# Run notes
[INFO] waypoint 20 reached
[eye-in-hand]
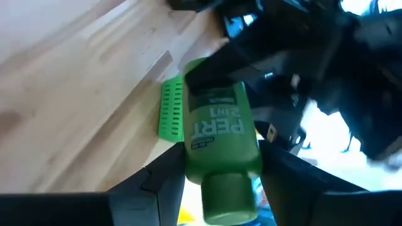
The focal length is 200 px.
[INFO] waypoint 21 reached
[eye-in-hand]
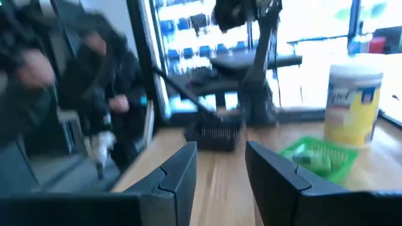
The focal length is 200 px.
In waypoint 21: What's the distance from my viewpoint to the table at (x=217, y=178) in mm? Maybe 455 mm.
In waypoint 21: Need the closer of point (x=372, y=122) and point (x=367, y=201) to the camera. Point (x=367, y=201) is in front.
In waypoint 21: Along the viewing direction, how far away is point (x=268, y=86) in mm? Close to 642 mm.
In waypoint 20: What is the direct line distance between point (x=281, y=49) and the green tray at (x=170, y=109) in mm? 204 mm
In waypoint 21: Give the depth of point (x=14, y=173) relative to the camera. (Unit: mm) It's 1793 mm away.
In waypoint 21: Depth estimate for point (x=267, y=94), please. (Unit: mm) Maybe 654 mm.
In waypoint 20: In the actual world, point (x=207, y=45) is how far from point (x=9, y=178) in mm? About 377 mm, straight-line.
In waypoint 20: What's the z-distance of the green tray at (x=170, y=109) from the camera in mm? Approximately 287 mm.
